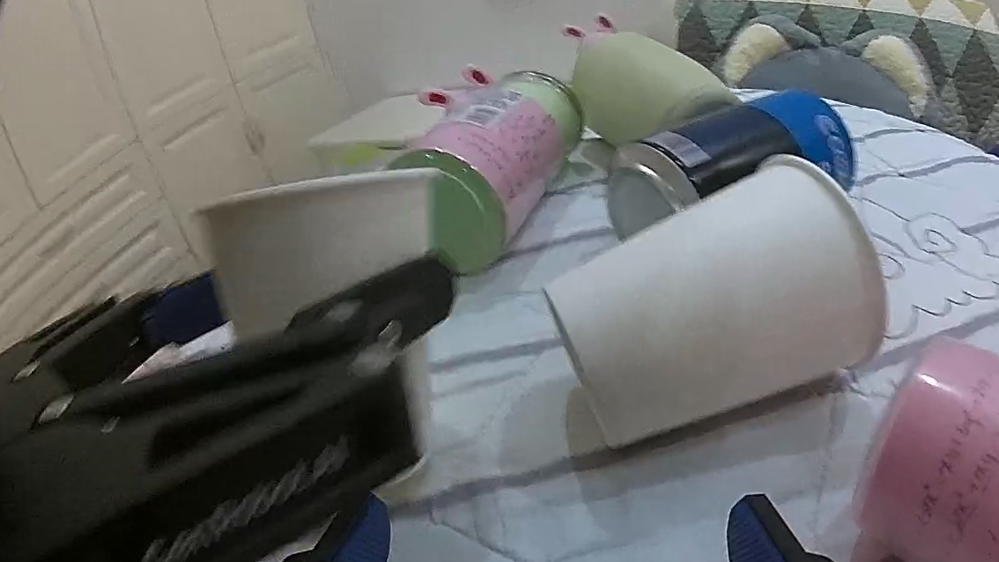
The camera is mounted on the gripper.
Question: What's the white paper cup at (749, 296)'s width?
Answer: about 56 millimeters

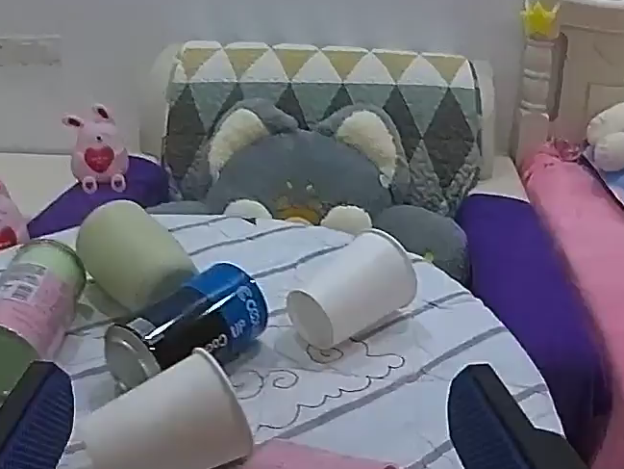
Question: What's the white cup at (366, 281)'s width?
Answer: about 60 millimeters

